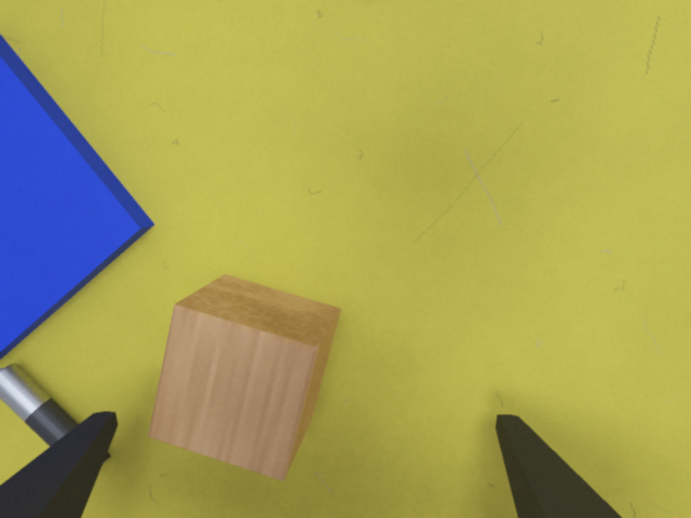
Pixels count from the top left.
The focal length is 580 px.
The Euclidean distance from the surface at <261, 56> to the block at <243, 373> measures 87 millimetres.
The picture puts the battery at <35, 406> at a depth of 184 millimetres.
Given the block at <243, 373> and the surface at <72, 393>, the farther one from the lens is the surface at <72, 393>.
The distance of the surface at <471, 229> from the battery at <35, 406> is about 146 millimetres.
